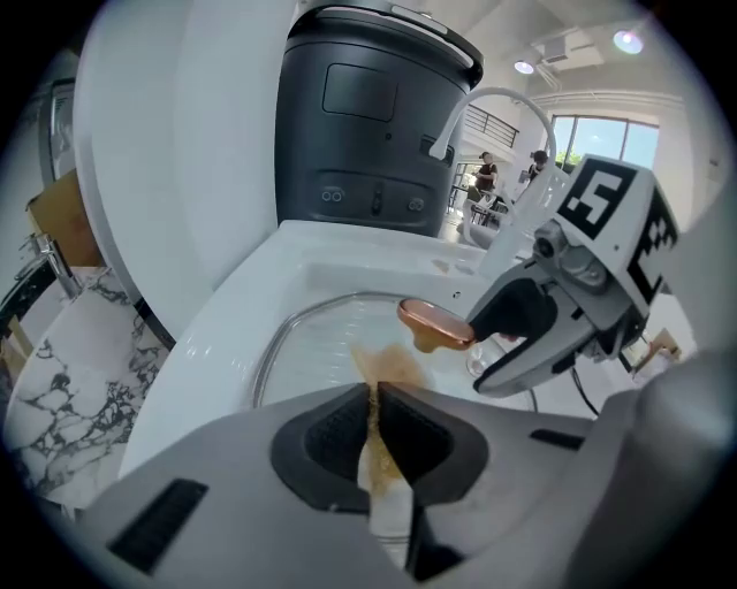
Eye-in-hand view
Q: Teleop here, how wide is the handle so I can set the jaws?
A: 4.3 centimetres
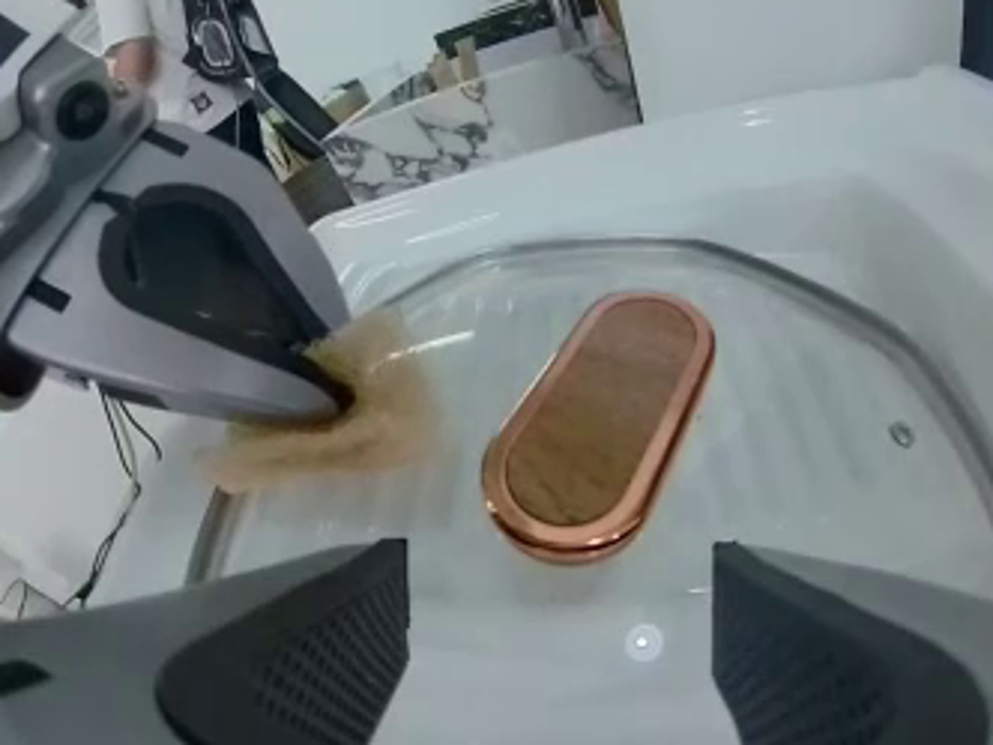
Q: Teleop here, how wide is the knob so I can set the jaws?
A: 3.5 centimetres
